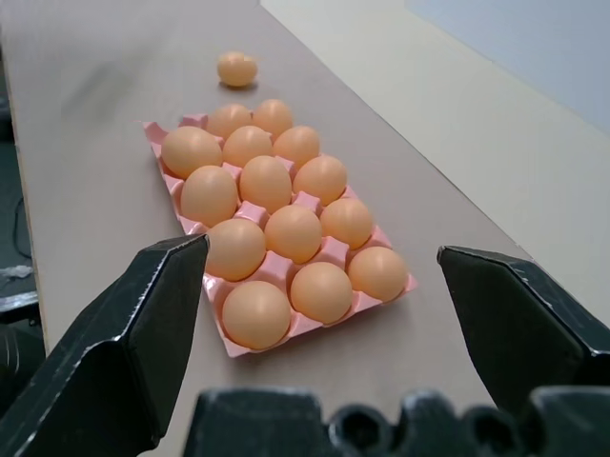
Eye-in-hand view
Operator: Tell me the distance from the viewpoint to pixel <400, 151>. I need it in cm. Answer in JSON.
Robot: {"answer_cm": 42.8}
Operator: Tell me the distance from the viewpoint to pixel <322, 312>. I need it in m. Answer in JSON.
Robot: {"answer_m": 0.224}
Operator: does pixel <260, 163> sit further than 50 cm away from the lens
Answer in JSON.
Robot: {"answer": false}
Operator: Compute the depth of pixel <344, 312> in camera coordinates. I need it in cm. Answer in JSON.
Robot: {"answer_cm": 23.2}
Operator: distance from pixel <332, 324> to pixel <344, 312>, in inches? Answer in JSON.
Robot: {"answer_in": 0.4}
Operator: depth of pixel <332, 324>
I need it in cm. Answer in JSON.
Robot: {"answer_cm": 23.2}
